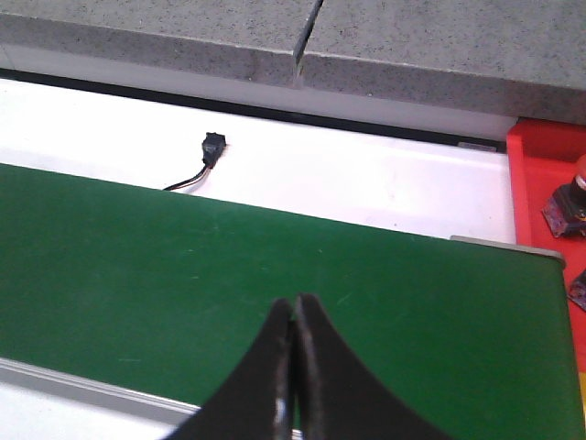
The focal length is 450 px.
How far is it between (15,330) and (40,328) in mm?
16

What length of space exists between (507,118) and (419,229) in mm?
143

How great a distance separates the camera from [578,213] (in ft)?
1.231

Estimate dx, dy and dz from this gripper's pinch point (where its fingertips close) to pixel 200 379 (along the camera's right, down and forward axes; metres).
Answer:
(-0.056, 0.069, 0.153)

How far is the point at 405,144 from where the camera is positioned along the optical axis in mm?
483

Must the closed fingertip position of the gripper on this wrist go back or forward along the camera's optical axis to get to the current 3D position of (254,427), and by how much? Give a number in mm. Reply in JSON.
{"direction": "back", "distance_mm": 54}

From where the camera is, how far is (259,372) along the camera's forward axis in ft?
0.256

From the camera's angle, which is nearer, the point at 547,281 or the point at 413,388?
the point at 413,388

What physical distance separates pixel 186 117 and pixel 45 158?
153 millimetres

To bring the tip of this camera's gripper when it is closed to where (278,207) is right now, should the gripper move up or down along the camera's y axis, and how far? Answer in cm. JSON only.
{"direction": "up", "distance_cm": 3.4}

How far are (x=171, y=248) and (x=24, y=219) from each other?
0.119 metres

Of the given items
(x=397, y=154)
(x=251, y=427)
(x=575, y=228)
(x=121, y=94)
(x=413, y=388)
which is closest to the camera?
(x=251, y=427)

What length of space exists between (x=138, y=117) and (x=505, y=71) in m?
0.382

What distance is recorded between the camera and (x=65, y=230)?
0.337 meters

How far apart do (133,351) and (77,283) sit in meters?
0.068

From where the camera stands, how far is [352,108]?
0.480 metres

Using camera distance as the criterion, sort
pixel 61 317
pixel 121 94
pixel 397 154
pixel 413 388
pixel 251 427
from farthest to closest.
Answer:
pixel 121 94
pixel 397 154
pixel 61 317
pixel 413 388
pixel 251 427

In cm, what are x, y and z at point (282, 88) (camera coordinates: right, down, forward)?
(-0.8, -12.8, 47.7)

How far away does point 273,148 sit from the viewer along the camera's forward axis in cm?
48.4

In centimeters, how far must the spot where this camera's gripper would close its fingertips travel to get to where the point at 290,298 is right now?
18.6

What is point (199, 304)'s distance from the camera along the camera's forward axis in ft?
0.981

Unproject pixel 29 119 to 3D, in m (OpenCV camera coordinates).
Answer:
(-0.296, -0.102, 0.518)

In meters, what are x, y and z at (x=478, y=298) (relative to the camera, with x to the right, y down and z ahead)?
(0.124, 0.058, 0.298)

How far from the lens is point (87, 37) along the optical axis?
47.6 cm

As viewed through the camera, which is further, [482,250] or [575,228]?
[575,228]

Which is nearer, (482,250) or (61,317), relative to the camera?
(61,317)

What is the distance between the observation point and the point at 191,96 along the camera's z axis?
0.533 m
